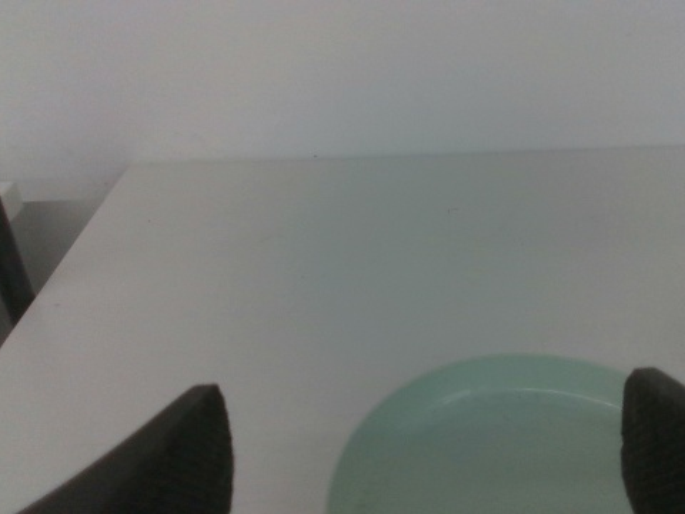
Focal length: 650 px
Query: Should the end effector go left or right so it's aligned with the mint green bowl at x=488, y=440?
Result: right
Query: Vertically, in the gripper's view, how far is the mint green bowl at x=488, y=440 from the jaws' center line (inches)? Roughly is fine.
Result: down by 5 inches
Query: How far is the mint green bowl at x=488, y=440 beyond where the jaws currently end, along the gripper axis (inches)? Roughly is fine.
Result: about 6 inches
